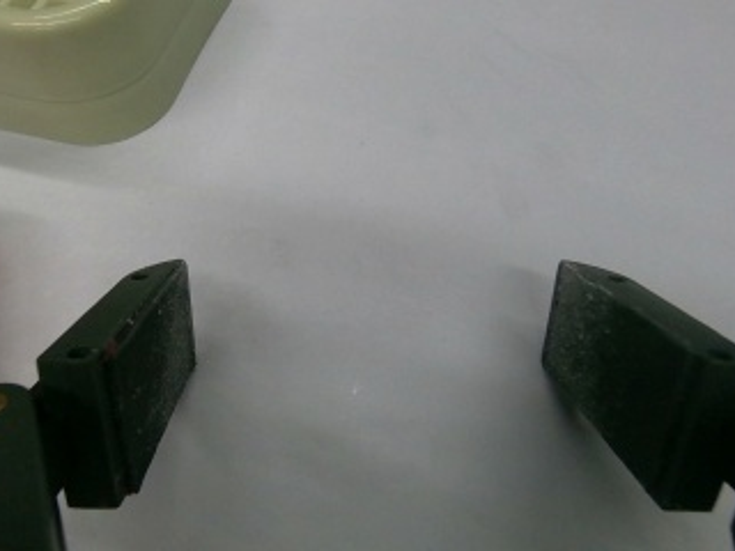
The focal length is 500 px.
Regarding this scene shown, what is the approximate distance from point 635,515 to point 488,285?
51 millimetres

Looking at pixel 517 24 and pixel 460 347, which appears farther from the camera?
pixel 517 24

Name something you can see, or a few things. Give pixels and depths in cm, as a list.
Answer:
- dish (37, 63): 10.4 cm

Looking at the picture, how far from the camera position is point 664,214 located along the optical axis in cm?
12.7

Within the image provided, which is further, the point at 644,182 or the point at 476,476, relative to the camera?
the point at 644,182

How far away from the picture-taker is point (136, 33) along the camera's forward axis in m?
0.11

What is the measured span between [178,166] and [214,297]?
0.127ft

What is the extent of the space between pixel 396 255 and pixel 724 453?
0.07 meters

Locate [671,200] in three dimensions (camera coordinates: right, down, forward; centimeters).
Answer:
(7.5, -1.8, 12.9)

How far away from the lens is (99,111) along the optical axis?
0.381 ft

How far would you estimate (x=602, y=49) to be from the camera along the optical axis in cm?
15.5

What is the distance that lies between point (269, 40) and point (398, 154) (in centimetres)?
5.7

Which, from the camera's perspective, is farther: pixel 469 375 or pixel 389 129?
pixel 389 129

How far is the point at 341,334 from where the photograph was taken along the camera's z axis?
0.11 meters

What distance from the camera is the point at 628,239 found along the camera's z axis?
0.404 ft

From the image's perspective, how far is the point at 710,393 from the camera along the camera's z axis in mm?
64

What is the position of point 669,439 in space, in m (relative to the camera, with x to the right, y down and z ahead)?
(0.039, 0.021, 0.068)

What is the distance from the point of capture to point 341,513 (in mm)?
90
